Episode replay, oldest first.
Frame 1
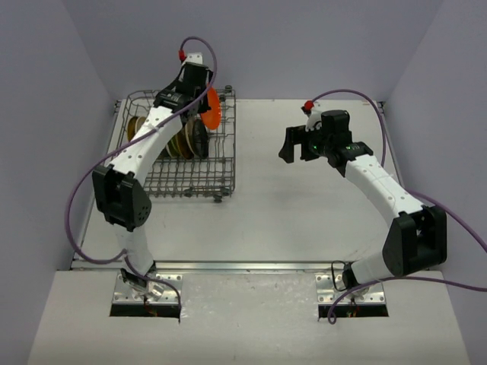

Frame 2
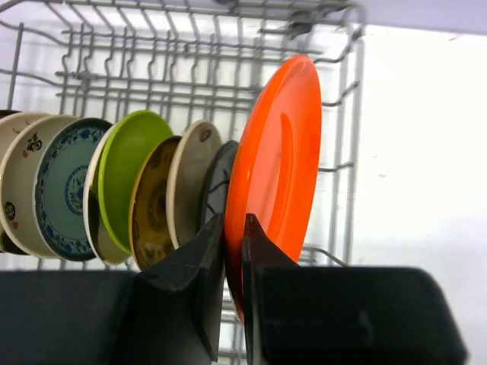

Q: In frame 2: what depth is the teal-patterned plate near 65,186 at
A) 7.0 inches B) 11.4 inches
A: B) 11.4 inches
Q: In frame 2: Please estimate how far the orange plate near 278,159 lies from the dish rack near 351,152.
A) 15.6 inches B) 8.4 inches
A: B) 8.4 inches
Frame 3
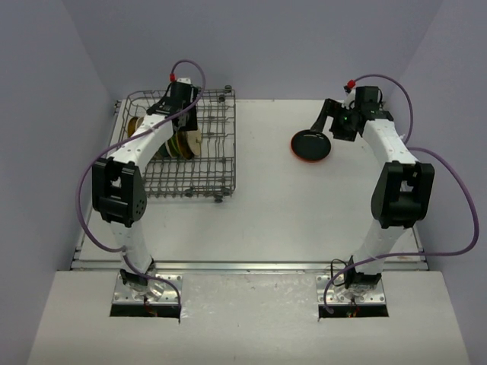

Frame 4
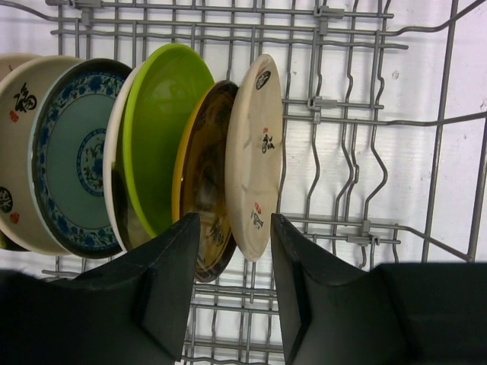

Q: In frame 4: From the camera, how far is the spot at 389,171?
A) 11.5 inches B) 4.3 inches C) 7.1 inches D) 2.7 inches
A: A) 11.5 inches
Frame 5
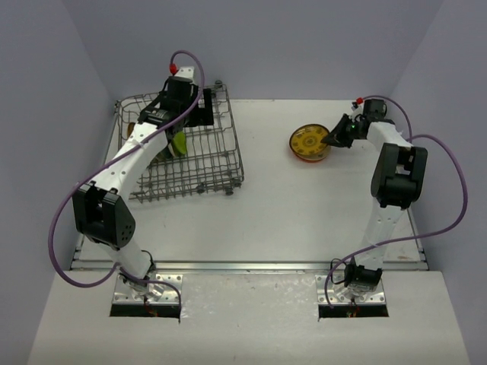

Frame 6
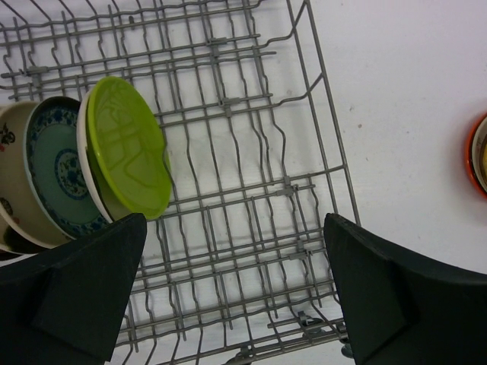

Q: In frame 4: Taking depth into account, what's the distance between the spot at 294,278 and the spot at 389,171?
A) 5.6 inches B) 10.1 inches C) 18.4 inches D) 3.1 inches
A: B) 10.1 inches
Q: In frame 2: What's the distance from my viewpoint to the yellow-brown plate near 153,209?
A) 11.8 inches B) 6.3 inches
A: A) 11.8 inches
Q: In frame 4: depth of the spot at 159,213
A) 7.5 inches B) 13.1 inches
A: A) 7.5 inches
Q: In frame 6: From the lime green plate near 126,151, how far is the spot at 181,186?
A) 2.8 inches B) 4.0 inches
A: B) 4.0 inches
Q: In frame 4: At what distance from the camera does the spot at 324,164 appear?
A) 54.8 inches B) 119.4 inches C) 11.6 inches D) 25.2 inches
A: C) 11.6 inches
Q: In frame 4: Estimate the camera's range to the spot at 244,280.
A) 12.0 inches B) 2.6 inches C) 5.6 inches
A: A) 12.0 inches
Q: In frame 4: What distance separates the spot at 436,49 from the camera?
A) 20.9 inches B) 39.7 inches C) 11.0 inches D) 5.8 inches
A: C) 11.0 inches
